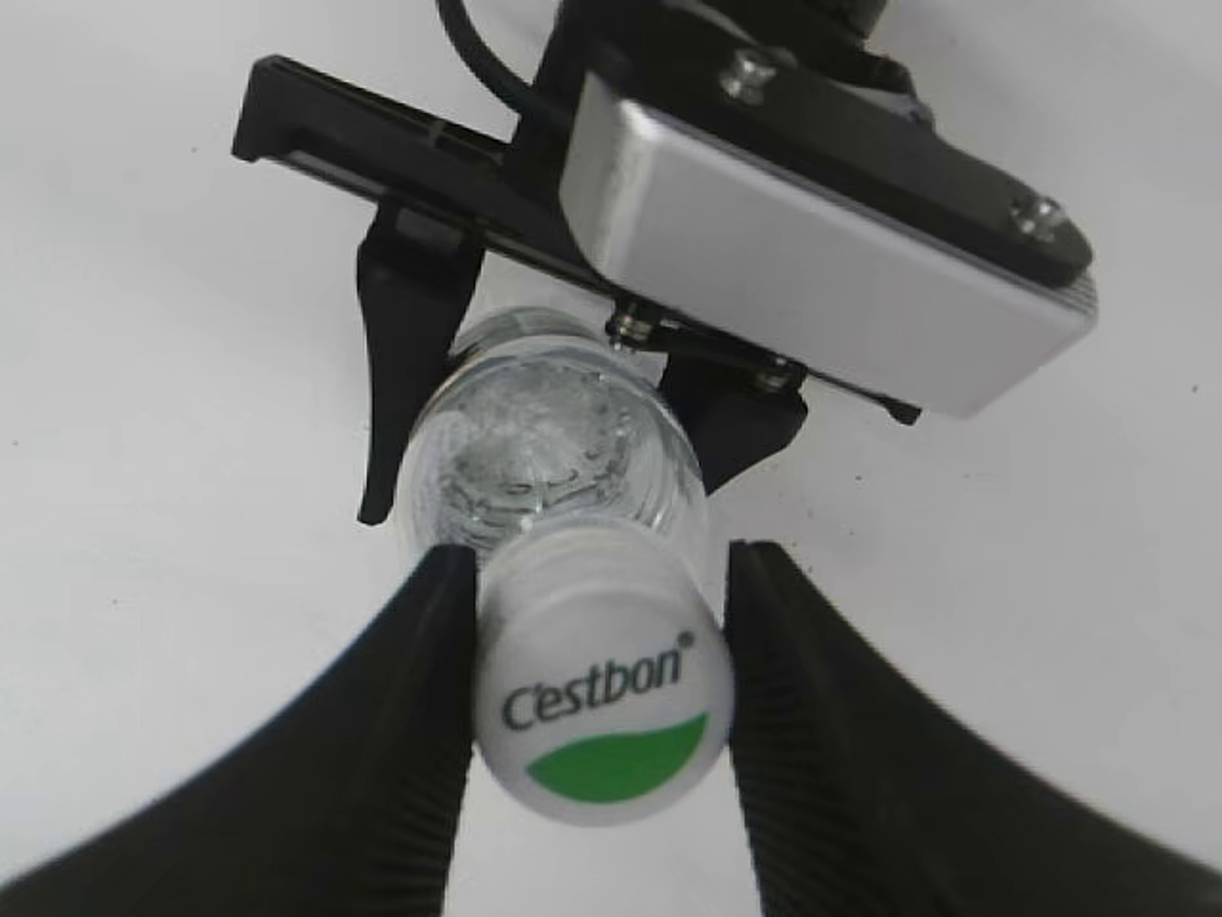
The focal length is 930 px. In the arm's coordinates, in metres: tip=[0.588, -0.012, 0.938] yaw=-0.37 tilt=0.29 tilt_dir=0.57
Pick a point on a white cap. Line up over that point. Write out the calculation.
White cap: pixel (604, 677)
Going straight down, the gripper lands at: (606, 619)
Gap right in the picture ~ -0.002 m
Gap up in the picture ~ -0.003 m
Picture right, in the arm's axes = (cos(yaw), sin(yaw)) = (cos(-0.37), sin(-0.37)) = (0.932, -0.362)
Picture up, in the arm's axes = (-sin(yaw), cos(yaw)) = (0.362, 0.932)
Move = gap right * picture right + gap up * picture up = -0.002 * (0.932, -0.362) + (-0.003) * (0.362, 0.932) = (-0.003, -0.002) m
Goal = tip + move = (0.588, -0.012) + (-0.003, -0.002) = (0.585, -0.014) m
Distance to move = sqrt((-0.003)**2 + (-0.002)**2) = 0.004 m
Already lined up (within 0.02 m)? 0.004 < 0.02, so yes
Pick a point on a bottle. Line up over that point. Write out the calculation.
Bottle: pixel (548, 459)
Going straight down, the gripper lands at: (606, 619)
Gap right in the picture ~ 0.000 m
Gap up in the picture ~ 0.010 m
Picture right, in the arm's axes = (cos(yaw), sin(yaw)) = (cos(-0.37), sin(-0.37)) = (0.932, -0.362)
Picture up, in the arm's axes = (-sin(yaw), cos(yaw)) = (0.362, 0.932)
Move = gap right * picture right + gap up * picture up = 0.000 * (0.932, -0.362) + 0.010 * (0.362, 0.932) = (0.004, 0.009) m
Goal = tip + move = (0.588, -0.012) + (0.004, 0.009) = (0.592, -0.003) m
Distance to move = sqrt(0.004**2 + 0.009**2) = 0.010 m
Already lined up (within 0.02 m)? 0.010 < 0.02, so yes
